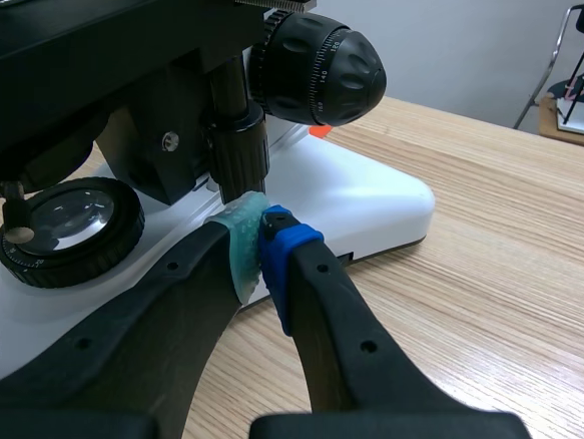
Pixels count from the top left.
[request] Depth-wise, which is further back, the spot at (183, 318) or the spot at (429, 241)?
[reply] The spot at (429, 241)
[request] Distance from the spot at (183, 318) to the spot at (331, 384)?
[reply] 1.5in
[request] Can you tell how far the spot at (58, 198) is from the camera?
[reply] 7.8in
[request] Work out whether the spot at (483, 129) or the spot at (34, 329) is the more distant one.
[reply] The spot at (483, 129)
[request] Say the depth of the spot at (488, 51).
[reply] 43.1in
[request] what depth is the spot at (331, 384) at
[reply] 2.8in
